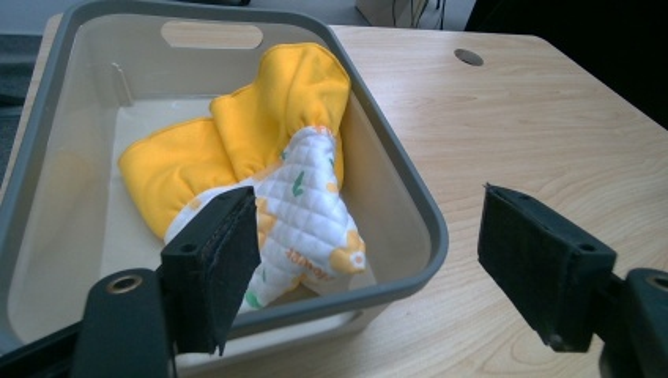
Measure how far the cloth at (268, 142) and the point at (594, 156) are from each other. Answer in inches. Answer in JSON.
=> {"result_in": 16.6}
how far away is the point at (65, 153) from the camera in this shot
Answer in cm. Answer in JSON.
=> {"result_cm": 18.8}
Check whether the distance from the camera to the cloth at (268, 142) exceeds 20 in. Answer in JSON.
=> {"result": false}
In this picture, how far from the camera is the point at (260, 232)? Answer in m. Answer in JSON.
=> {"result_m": 0.203}
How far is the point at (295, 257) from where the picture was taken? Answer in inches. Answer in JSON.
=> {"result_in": 7.0}
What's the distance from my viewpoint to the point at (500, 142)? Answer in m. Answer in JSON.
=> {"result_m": 0.401}
